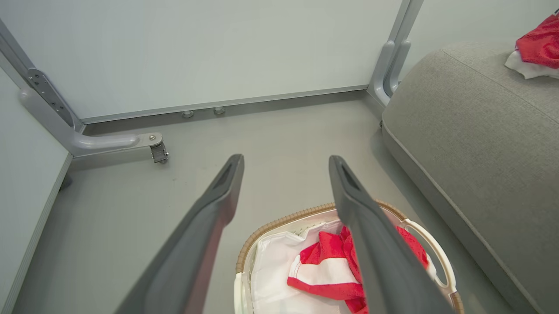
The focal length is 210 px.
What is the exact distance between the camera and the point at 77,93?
49.3 centimetres

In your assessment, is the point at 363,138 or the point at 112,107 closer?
the point at 112,107

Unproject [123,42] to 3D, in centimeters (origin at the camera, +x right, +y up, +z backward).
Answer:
(-33.7, 23.4, -45.0)

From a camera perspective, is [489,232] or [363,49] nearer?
[489,232]

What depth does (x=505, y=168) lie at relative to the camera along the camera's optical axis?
30.9 centimetres

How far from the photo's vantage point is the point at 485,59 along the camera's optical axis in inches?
14.24

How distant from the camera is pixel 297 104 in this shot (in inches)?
30.05

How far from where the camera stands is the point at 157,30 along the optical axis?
45.4 centimetres

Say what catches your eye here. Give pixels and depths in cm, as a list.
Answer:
- basket (284, 220): 33.0 cm

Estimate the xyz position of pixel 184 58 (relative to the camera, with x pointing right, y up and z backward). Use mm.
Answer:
(-227, 223, -514)

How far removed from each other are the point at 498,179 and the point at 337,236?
0.879ft

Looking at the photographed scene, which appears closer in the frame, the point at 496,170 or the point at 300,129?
the point at 496,170

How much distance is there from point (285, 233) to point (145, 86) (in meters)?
0.49

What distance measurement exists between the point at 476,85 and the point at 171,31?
603mm

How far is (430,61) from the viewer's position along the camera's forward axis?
427 mm

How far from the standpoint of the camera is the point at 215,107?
0.70m

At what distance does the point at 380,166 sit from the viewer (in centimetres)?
59.4

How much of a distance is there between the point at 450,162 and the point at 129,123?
828mm
